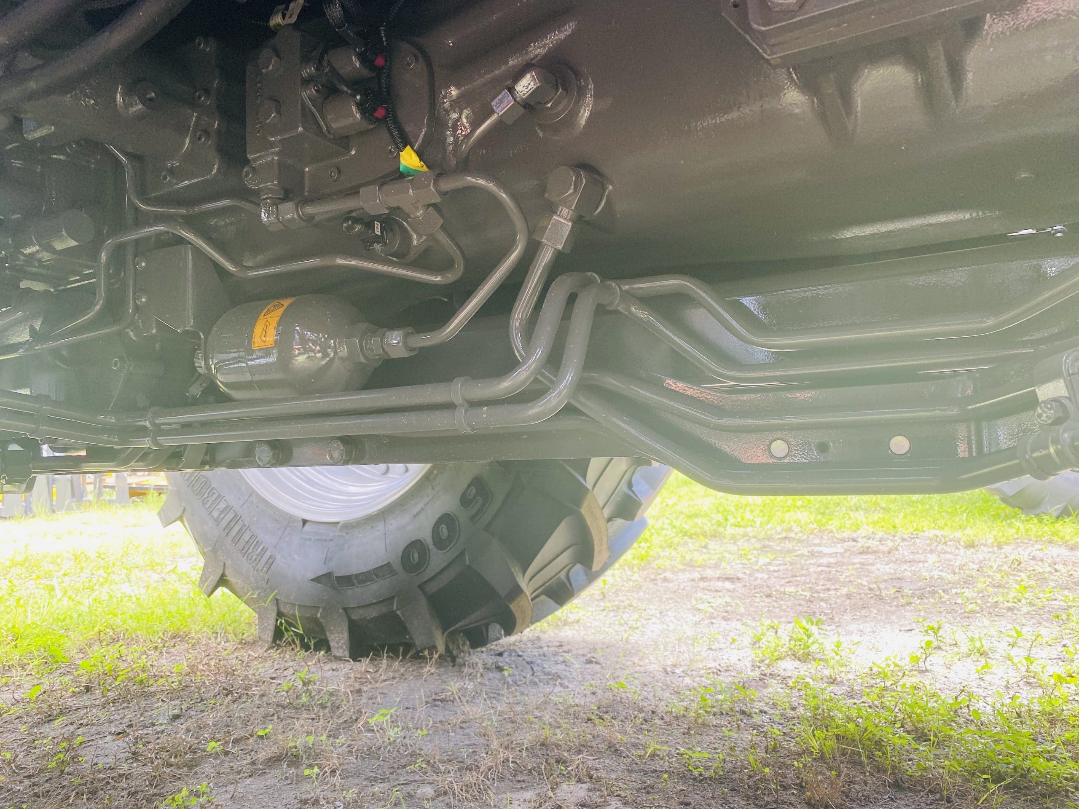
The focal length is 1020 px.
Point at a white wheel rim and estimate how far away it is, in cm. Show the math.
Position in the image: (334, 488)
Opposite edges: (257, 492), (421, 479)
Apparent size = √((421 − 257)² + (492 − 479)²) = 165 px
Actual size ≈ 46.6 cm
Distance from the camera = focal length × actual size ÷ apparent size = 1020 × 46.6 ÷ 165 = 288.1 cm
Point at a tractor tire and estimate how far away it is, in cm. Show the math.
Position in the image: (413, 544)
Opposite edges: (163, 522), (642, 531)
Apparent size = √((642 − 163)² + (531 − 522)²) = 479 px
Actual size ≈ 120.6 cm
Distance from the camera = focal length × actual size ÷ apparent size = 1020 × 120.6 ÷ 479 = 256.8 cm
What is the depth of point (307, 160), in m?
1.767
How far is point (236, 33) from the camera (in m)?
1.854
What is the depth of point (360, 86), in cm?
172.7
